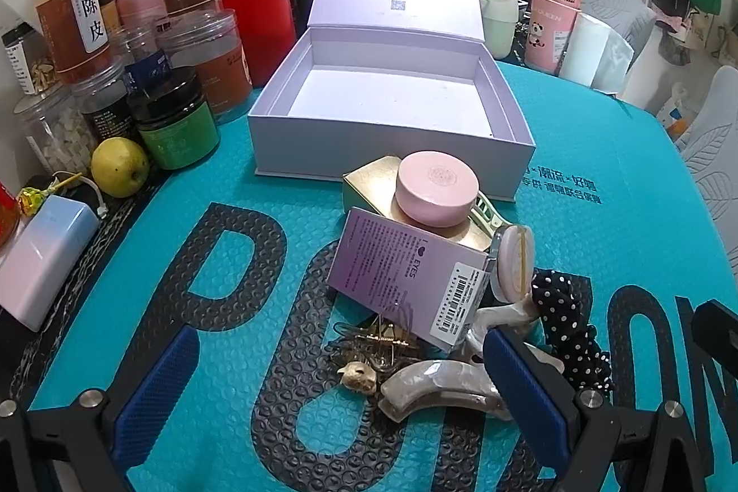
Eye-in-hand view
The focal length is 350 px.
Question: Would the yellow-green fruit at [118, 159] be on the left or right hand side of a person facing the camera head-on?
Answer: right

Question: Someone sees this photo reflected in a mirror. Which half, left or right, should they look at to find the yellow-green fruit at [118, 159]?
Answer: right

